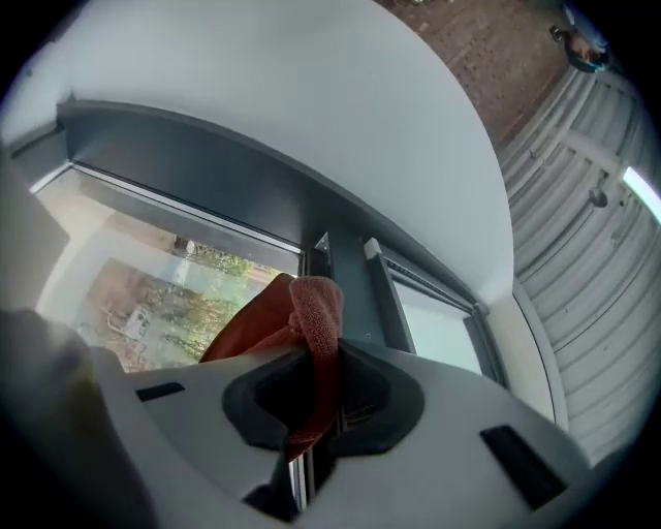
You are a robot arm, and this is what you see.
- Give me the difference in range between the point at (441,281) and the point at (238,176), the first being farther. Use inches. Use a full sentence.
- In this image, the point at (441,281) is behind the point at (238,176) by roughly 8.0 inches.
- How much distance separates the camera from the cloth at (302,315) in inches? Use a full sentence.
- The camera depth at the cloth at (302,315) is 3.8 inches.
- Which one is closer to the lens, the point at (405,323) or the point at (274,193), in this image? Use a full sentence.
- Between the point at (274,193) and the point at (405,323), the nearer to the camera turns out to be the point at (405,323).
